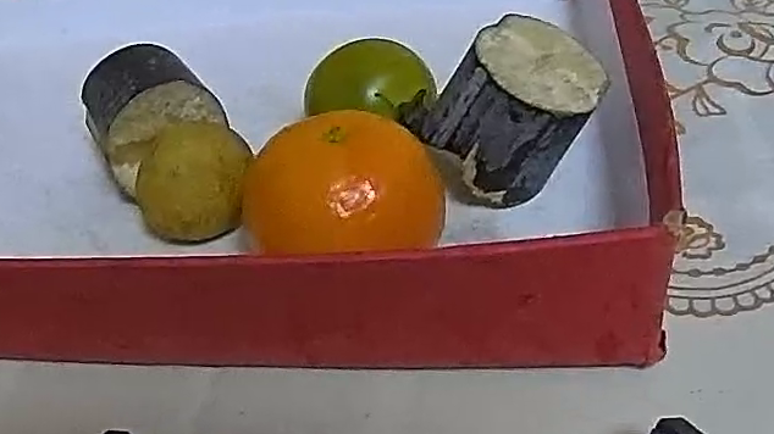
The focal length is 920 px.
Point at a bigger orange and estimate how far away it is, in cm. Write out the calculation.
Position in the image: (339, 182)
Endpoints: (243, 187), (440, 177)
Size in pixels = √((440 - 243)² + (187 - 177)²) = 197 px
Real size ≈ 4.3 cm
Distance = focal length × real size / size in pixels = 920 × 4.3 / 197 = 20.1 cm
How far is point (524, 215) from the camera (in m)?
0.22
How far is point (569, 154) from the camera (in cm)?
24.2
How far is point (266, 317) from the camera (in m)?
0.17
